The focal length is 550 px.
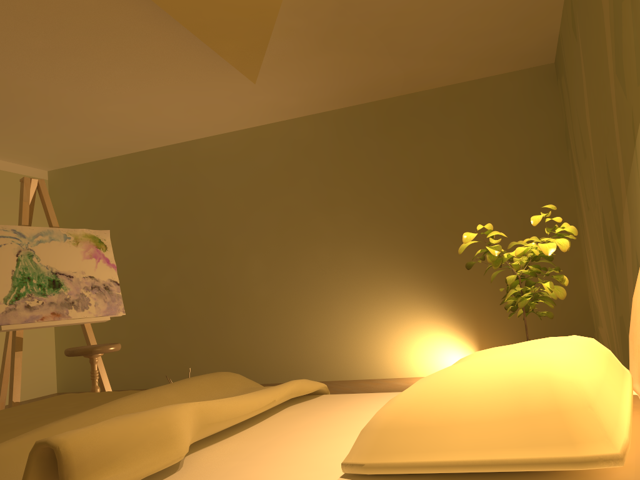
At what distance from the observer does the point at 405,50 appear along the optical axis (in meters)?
3.93

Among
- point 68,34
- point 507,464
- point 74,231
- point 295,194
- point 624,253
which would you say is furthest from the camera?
point 295,194

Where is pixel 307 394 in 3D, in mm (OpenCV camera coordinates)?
(-45, 549, 1967)

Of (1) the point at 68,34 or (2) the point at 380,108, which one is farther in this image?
(2) the point at 380,108

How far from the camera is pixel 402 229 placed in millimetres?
4720

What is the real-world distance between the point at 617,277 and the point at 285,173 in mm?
3045

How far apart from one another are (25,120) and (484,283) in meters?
3.98

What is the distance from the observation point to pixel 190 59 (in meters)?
3.73

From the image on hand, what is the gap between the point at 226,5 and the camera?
2.67m

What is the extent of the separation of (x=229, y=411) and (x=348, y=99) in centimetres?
379

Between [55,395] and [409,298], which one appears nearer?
[409,298]

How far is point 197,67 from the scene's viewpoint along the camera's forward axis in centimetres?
387

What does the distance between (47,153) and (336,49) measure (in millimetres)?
3308

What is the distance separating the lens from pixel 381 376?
4.69 m

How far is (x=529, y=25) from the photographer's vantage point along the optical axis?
3.71m

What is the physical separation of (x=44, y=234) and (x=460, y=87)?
11.4 ft

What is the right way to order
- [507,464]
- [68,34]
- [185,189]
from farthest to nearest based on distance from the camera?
1. [185,189]
2. [68,34]
3. [507,464]

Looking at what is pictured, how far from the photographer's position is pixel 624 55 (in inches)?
81.3

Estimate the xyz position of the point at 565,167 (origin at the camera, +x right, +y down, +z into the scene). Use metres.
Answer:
(1.91, -0.56, 4.32)

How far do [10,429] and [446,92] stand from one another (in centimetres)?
406

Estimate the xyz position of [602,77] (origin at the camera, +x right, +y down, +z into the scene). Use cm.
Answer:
(129, -74, 253)

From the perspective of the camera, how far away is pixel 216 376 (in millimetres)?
1942

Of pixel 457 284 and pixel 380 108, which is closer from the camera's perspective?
pixel 457 284
